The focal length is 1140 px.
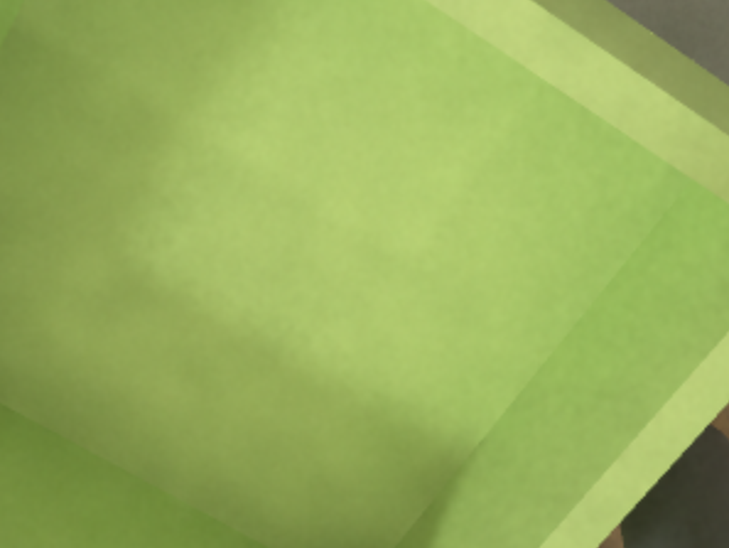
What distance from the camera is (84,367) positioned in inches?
7.96

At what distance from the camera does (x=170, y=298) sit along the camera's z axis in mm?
195

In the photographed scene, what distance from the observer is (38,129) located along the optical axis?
0.184m

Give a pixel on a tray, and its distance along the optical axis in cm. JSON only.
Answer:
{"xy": [236, 274], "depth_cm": 19.2}

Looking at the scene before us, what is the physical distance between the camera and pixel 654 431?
0.484 feet

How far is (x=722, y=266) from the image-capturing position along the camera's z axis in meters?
0.152

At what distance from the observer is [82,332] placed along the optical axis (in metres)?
0.199
